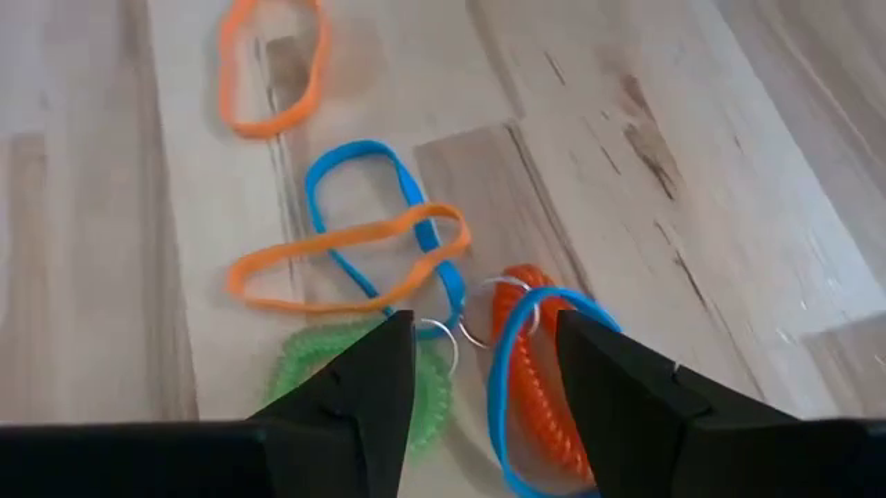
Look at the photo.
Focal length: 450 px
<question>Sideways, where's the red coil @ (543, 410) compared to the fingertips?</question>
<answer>right 1.6 cm</answer>
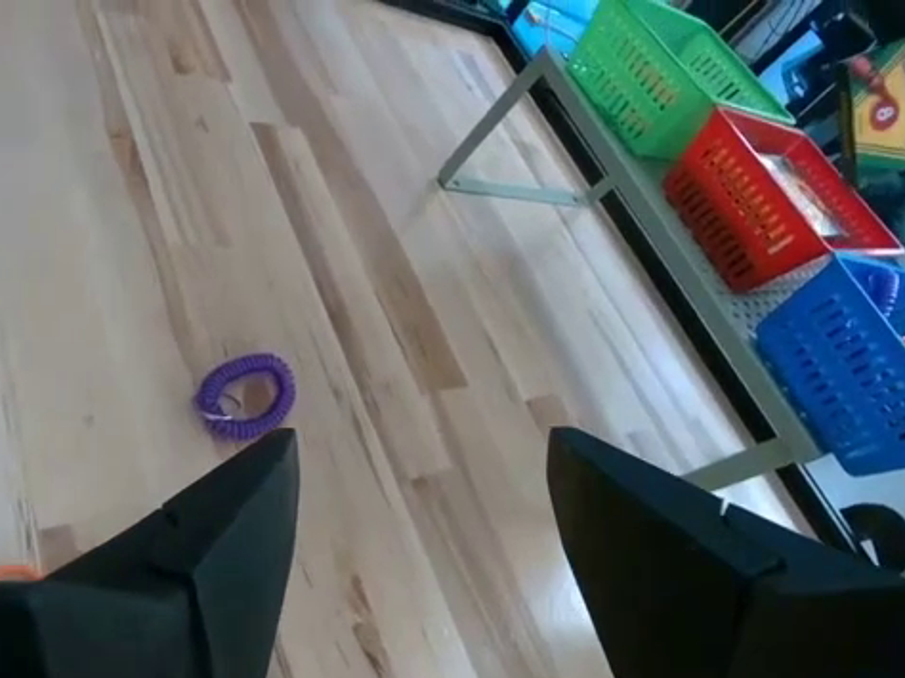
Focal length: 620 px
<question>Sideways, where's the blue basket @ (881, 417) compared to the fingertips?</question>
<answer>right 23.1 cm</answer>
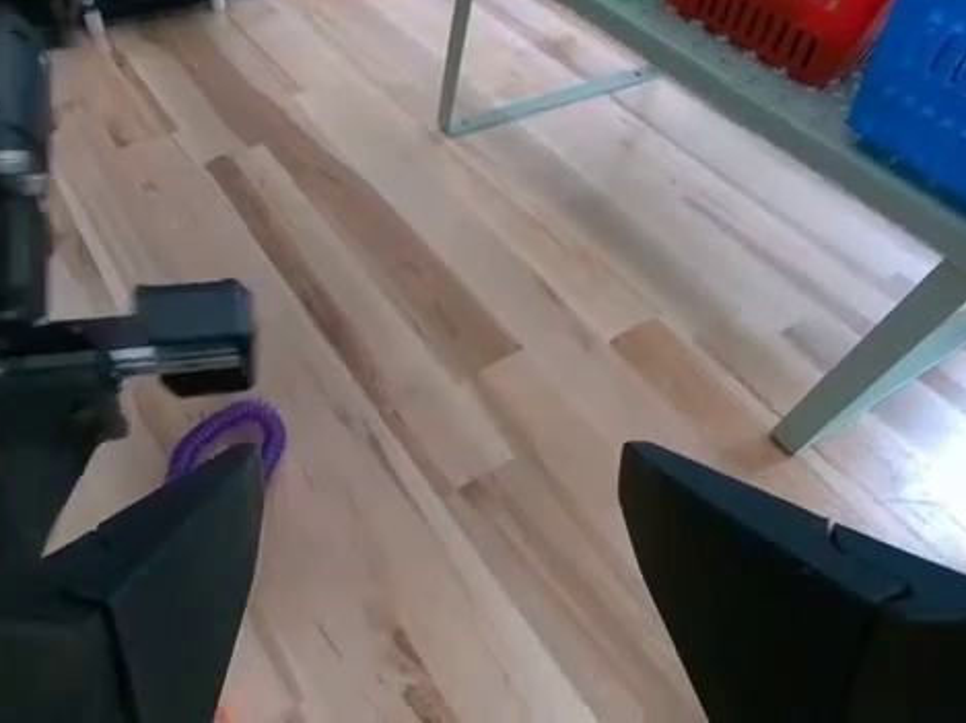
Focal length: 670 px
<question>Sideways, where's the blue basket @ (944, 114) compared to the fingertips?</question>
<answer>right 17.0 cm</answer>
